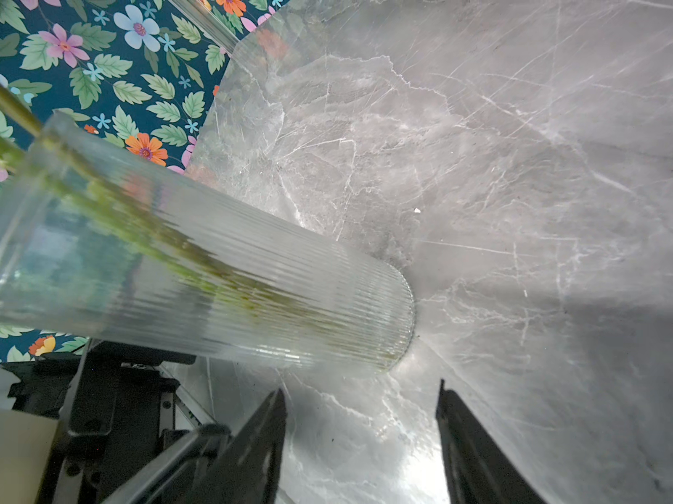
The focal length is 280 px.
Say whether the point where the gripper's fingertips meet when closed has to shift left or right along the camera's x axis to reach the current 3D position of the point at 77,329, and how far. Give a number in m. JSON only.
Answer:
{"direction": "left", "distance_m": 0.103}

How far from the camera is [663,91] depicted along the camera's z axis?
0.470 ft

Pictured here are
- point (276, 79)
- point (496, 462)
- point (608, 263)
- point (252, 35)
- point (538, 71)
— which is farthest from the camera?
point (252, 35)

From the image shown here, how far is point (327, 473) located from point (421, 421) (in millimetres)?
88

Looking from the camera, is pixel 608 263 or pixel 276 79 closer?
pixel 608 263

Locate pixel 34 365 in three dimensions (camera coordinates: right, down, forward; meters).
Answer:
(-0.220, 0.077, 0.229)

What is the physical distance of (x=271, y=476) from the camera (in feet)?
0.28

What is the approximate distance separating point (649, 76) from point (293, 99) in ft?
1.35

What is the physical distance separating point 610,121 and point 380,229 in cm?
16.7

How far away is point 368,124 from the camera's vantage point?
0.31m

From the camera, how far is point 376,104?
307mm

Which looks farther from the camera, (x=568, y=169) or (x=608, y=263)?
(x=568, y=169)

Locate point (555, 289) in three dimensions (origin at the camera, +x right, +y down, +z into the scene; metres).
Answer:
(0.126, 0.020, 0.153)

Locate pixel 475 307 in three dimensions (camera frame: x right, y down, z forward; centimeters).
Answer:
(9.2, 3.4, 17.9)

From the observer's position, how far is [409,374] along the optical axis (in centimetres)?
19.6

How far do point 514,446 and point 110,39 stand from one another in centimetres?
95.7

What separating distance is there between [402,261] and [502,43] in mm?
193

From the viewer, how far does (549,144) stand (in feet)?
0.58

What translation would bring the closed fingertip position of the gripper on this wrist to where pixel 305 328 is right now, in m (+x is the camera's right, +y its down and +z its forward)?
(-0.023, -0.007, 0.067)

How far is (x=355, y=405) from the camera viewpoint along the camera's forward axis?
217mm

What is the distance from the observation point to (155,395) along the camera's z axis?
8.32 inches

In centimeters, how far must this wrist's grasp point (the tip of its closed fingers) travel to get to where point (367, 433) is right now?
13.2

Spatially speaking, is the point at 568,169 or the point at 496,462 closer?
the point at 496,462

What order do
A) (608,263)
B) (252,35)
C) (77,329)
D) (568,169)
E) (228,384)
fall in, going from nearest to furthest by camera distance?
(77,329), (608,263), (568,169), (228,384), (252,35)

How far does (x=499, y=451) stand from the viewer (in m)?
0.07

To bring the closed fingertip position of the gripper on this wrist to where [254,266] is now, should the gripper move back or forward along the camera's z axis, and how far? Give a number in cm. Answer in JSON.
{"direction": "forward", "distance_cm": 5.0}

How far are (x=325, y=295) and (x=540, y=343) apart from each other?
0.12 metres
